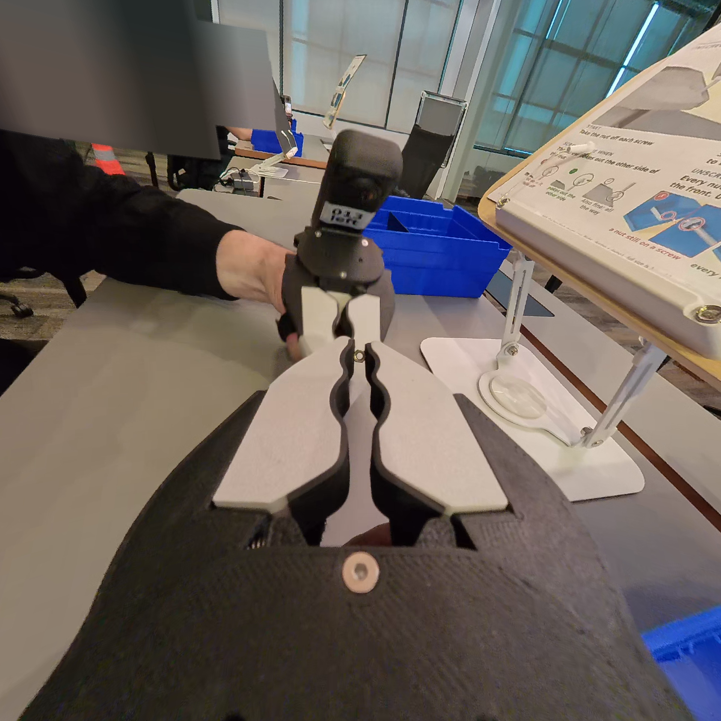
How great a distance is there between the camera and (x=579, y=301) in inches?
106.59

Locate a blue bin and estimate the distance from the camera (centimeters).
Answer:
(429, 249), 44.6 centimeters

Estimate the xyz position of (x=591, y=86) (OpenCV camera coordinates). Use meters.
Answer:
(3.512, -4.163, 4.597)

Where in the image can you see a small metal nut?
[359, 355]

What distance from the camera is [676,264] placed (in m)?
0.186

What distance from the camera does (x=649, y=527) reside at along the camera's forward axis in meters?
0.253

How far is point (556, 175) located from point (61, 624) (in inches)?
18.95

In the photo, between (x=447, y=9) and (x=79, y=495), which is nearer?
(x=79, y=495)

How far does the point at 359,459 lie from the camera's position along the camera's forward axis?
255 millimetres

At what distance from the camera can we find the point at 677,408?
39.0 cm

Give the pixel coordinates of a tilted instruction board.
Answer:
(624,195)

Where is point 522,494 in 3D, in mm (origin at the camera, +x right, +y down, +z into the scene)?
(36, 30, 67)

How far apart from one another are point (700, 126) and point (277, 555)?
0.384m

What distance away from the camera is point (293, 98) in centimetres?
417.9

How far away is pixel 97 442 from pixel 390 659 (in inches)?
10.82

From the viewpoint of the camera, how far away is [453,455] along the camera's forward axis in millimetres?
76

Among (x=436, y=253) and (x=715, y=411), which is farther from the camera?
(x=715, y=411)

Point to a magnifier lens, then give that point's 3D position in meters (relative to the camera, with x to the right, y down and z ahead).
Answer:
(511, 394), at (0.168, 0.037, 0.336)

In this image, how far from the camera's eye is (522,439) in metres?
0.298

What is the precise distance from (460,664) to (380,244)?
0.433 metres

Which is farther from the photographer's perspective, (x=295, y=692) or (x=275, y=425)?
(x=275, y=425)
